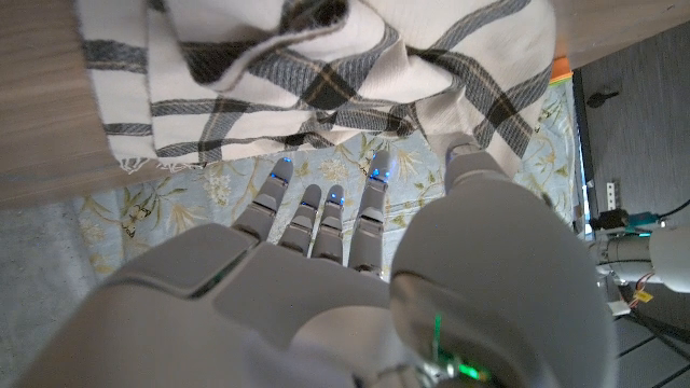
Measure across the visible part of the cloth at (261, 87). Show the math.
Real size: about 46.7 cm
Edges: (94, 87), (546, 87)
Size in pixels = 546 - 94 = 452 px
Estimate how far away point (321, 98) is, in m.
0.235
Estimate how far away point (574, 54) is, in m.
0.517
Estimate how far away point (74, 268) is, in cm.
62.9
